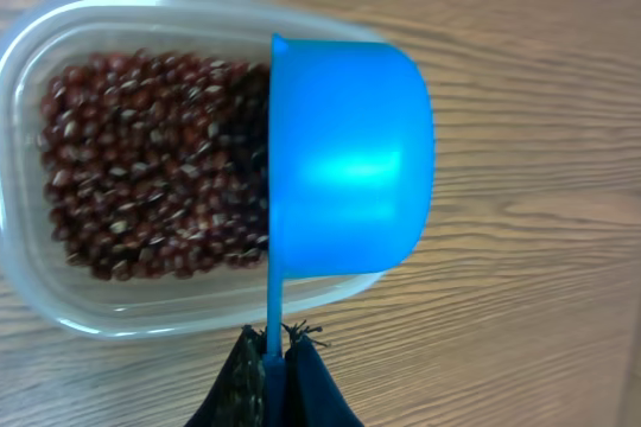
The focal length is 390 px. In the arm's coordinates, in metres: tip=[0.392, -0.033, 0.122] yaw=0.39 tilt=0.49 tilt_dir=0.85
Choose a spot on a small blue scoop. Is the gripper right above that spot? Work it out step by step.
Small blue scoop: at (350, 146)
Going straight down, the gripper lands at: (207, 258)
Gap right in the picture ≈ 0.019 m
Gap up in the picture ≈ 0.049 m
Picture right, in the arm's axes = (cos(yaw), sin(yaw)) = (cos(0.39), sin(0.39)) = (0.925, 0.380)
Picture up, in the arm's axes = (-sin(yaw), cos(yaw)) = (-0.380, 0.925)
Move = gap right · picture right + gap up · picture up = 0.019 · (0.925, 0.380) + 0.049 · (-0.380, 0.925) = (-0.001, 0.053) m
New position = tip + move = (0.392, -0.033) + (-0.001, 0.053) = (0.391, 0.020) m
Length of the move = √((-0.001)² + 0.053²) = 0.053 m
Lined up (within 0.02 m)? 0.053 ≥ 0.02, so no
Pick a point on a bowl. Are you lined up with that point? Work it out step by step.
Bowl: at (137, 308)
Going straight down, the gripper lands at: (207, 258)
Gap right in the picture ≈ -0.028 m
Gap up in the picture ≈ -0.042 m
Picture right, in the arm's axes = (cos(yaw), sin(yaw)) = (cos(0.39), sin(0.39)) = (0.925, 0.380)
Picture up, in the arm's axes = (-sin(yaw), cos(yaw)) = (-0.380, 0.925)
Move = gap right · picture right + gap up · picture up = -0.028 · (0.925, 0.380) + (-0.042) · (-0.380, 0.925) = (-0.010, -0.049) m
New position = tip + move = (0.392, -0.033) + (-0.010, -0.049) = (0.382, -0.082) m
Length of the move = √((-0.010)² + (-0.049)²) = 0.050 m
Lined up (within 0.02 m)? 0.050 ≥ 0.02, so no
